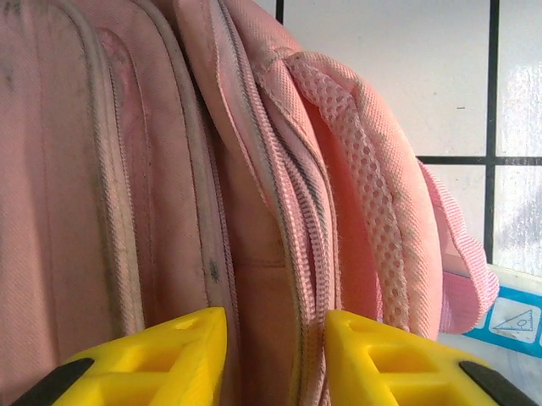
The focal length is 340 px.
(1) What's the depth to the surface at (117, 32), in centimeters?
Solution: approx. 13.1 cm
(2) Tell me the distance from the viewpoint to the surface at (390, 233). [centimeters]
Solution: approx. 10.0 cm
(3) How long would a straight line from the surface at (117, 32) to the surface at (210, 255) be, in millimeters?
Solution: approx. 96 mm
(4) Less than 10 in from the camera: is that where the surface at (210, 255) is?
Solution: yep
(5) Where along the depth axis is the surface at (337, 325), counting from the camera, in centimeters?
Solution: approx. 8.0 cm
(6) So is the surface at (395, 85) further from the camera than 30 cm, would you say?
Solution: nope
